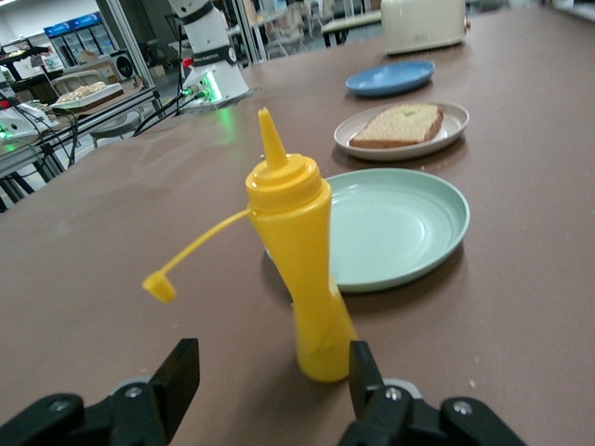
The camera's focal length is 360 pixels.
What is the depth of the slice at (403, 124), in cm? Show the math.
Actual size ≈ 11.7 cm
Edge pixels: (363, 129), (441, 121)
Size in pixels = √((441 - 363)² + (129 - 121)²) = 78 px
Depth = focal length · actual size / size in pixels = 360 · 11.7 / 78 = 54.0 cm
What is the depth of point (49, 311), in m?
0.383
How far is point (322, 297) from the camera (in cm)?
19.6
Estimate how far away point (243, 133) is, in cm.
76.8
